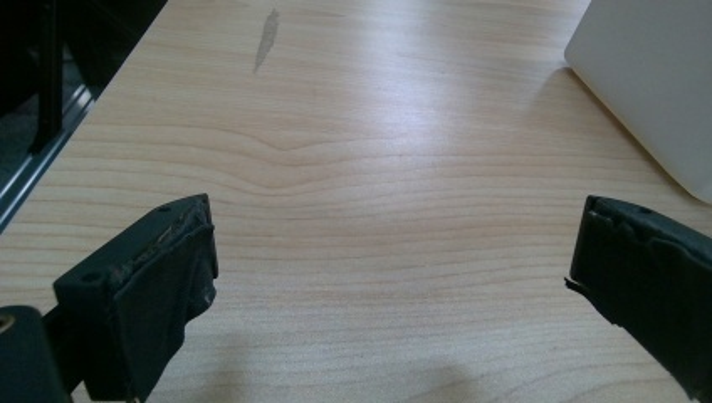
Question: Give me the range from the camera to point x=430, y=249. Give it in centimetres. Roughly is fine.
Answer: approximately 14 centimetres

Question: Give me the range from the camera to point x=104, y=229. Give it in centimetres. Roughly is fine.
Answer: approximately 13 centimetres

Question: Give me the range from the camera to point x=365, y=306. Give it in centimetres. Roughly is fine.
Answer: approximately 12 centimetres

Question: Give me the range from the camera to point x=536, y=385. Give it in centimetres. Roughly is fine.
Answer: approximately 11 centimetres

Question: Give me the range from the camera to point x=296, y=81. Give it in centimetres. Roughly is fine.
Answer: approximately 21 centimetres

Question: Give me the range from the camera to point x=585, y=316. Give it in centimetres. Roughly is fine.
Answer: approximately 13 centimetres

